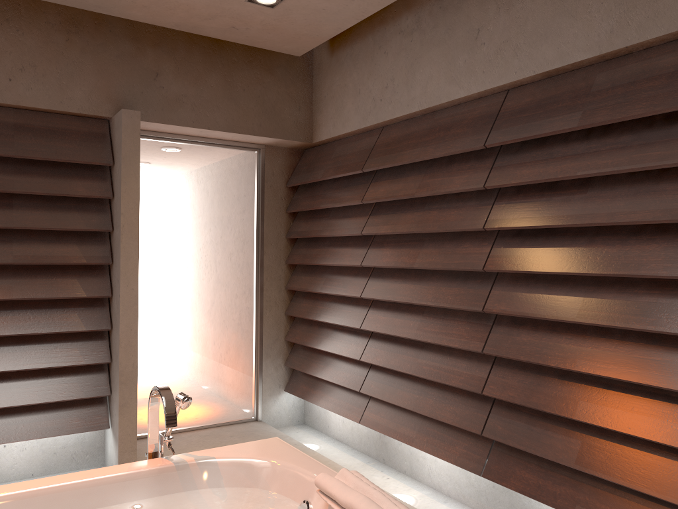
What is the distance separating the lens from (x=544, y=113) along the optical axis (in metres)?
2.48

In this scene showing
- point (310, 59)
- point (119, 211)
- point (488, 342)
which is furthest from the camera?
point (310, 59)

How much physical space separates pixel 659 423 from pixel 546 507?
2.62 feet

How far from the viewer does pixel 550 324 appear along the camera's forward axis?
249 cm

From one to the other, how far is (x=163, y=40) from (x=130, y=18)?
0.37m

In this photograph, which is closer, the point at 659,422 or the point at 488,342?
the point at 659,422

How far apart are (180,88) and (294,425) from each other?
252cm

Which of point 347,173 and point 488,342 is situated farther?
point 347,173

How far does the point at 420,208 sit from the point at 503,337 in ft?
2.86

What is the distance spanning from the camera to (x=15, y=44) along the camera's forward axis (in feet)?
10.4

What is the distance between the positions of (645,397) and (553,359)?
14.4 inches

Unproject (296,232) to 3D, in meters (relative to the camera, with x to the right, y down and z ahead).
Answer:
(-0.30, -0.16, 4.23)

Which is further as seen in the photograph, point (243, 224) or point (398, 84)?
point (243, 224)

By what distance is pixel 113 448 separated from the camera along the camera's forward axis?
334 cm

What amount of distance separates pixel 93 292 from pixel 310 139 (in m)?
1.78

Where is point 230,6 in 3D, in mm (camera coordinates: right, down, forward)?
(-568, -1297, 3079)

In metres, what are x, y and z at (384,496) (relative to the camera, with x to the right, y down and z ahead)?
(0.12, 0.65, 1.57)

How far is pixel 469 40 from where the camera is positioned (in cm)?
289

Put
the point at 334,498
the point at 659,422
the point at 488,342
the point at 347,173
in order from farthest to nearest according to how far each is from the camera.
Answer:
the point at 347,173 → the point at 488,342 → the point at 659,422 → the point at 334,498

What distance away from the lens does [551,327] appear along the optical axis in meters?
2.47

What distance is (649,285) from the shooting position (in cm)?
213

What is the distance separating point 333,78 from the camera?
395cm

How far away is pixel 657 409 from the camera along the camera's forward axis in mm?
2069
